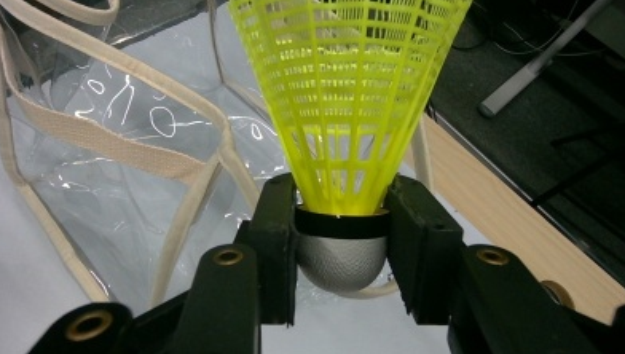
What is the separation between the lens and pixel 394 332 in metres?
0.317

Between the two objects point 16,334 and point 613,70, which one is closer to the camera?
point 16,334

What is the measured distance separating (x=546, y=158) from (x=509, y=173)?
180 mm

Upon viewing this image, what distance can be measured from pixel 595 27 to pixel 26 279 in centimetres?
162.9

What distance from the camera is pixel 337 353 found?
0.302 m

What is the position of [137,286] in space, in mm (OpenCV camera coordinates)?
(-153, 96, 300)

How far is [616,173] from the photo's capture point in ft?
4.167

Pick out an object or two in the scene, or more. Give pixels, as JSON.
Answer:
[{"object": "yellow plastic-mesh shuttlecock", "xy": [349, 94]}]

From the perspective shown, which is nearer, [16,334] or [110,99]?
[16,334]

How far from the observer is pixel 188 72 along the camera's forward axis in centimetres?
40.8

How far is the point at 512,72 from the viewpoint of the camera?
1.429m

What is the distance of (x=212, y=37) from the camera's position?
345 mm

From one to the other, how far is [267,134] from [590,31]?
1391 millimetres

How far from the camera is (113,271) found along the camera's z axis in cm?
30.0

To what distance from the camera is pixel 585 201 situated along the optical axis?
1.186m

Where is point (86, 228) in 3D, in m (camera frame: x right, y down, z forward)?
(-0.204, 0.047, 0.310)

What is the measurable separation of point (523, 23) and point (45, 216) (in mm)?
1841

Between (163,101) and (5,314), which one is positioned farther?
(163,101)
